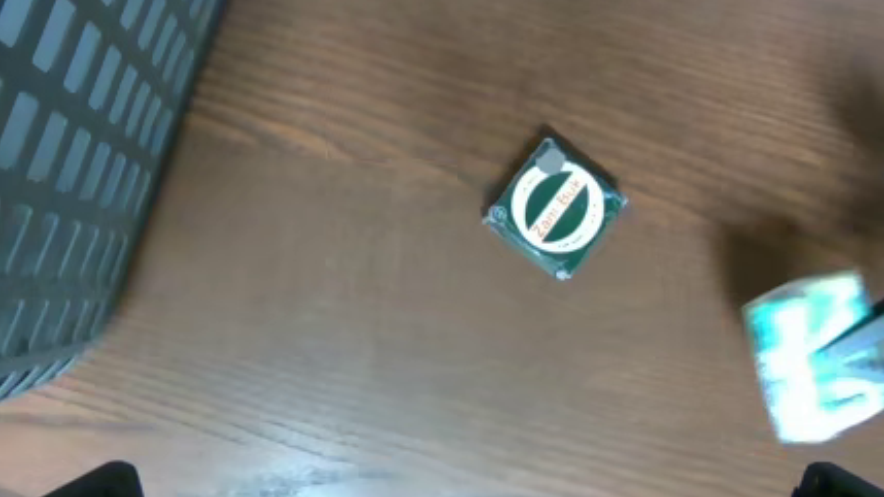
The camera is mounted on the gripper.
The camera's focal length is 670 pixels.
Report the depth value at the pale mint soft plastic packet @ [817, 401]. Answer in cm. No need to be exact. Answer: 34 centimetres from the camera.
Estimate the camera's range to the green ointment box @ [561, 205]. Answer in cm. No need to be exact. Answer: 40 centimetres, roughly.
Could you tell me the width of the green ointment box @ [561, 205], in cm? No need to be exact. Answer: Approximately 6 centimetres.
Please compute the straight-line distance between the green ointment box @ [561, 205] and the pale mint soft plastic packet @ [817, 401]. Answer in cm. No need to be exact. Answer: Around 17 centimetres, point to point.
